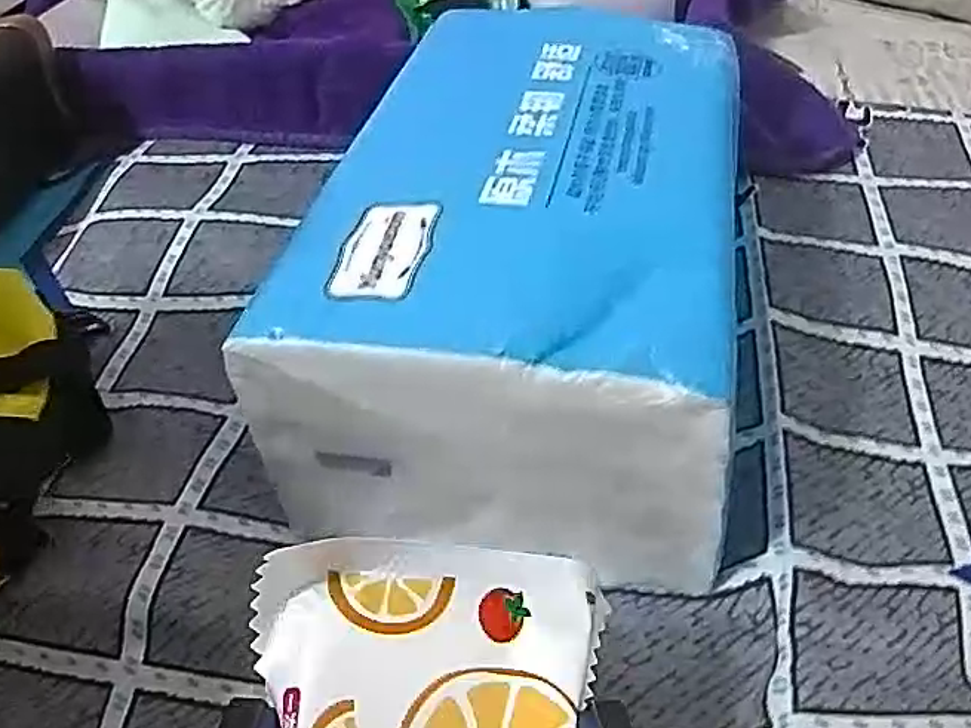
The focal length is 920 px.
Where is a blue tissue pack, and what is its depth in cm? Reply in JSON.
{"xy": [485, 344], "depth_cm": 14.4}
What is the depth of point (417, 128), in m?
0.191
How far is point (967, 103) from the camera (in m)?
0.302
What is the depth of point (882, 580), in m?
0.165
